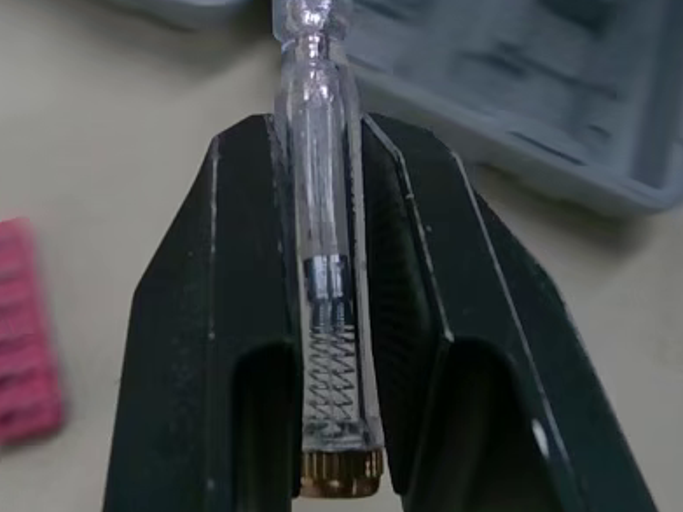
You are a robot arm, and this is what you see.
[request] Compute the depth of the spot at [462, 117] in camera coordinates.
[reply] Close to 7.4 in.
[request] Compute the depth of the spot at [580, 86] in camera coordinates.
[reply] Close to 8.3 in.
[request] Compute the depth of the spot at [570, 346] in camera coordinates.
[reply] Close to 2.5 in.
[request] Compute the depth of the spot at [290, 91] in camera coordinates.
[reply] Close to 3.6 in.
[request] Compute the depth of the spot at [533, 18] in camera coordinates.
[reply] Close to 8.4 in.
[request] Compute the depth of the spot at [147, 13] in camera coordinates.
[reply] Close to 7.7 in.
